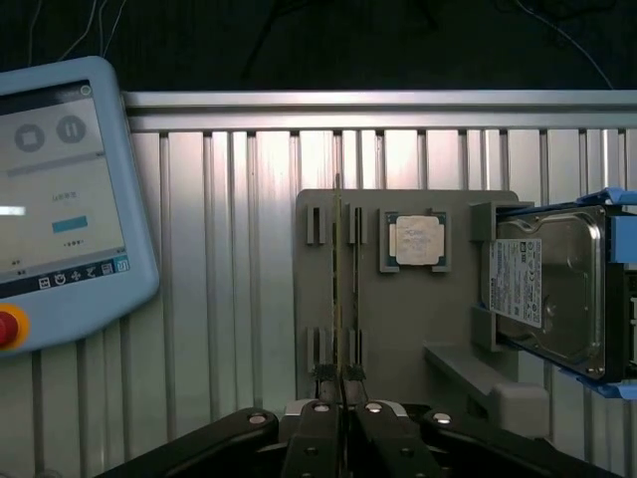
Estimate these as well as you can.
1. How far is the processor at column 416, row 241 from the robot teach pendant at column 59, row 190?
305 mm
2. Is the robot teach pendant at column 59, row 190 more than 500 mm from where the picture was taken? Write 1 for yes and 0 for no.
0
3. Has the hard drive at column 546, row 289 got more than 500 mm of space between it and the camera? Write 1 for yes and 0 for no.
0
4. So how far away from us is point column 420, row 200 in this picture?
360 mm
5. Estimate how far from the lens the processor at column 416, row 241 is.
346 mm
